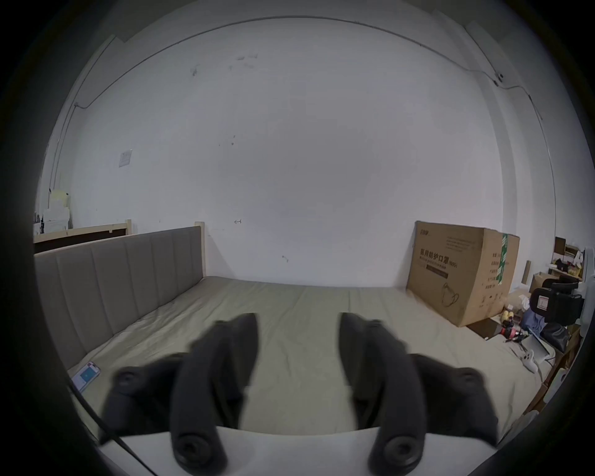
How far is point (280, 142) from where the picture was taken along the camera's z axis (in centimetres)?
105.0

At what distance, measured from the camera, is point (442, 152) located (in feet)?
3.247

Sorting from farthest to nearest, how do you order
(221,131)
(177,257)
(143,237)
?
1. (221,131)
2. (177,257)
3. (143,237)

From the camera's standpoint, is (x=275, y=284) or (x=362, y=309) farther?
(x=275, y=284)

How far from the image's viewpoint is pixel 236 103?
1010mm

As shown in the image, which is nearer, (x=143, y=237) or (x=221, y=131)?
(x=143, y=237)

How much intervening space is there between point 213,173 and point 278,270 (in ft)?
2.689

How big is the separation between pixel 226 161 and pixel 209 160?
141mm

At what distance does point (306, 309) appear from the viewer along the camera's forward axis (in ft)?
2.685

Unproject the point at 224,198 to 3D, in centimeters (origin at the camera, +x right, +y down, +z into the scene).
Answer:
(-50.2, -27.1, 111.1)

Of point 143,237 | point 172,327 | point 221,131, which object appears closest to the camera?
point 172,327

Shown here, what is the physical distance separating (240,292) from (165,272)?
43.4 centimetres

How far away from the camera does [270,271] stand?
45.84 inches

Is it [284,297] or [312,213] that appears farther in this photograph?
[312,213]

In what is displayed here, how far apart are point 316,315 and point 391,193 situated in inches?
36.12

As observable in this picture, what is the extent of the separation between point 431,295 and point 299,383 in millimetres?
937

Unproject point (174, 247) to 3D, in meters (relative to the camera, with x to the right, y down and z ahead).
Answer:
(-0.663, 0.047, 0.792)

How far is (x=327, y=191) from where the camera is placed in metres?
1.087

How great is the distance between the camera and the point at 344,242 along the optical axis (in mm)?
1126

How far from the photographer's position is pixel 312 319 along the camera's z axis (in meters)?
0.731

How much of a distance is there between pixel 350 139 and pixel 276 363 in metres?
1.275

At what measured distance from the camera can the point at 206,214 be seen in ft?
3.700

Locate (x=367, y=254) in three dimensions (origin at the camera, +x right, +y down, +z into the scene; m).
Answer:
(0.474, 0.109, 1.132)
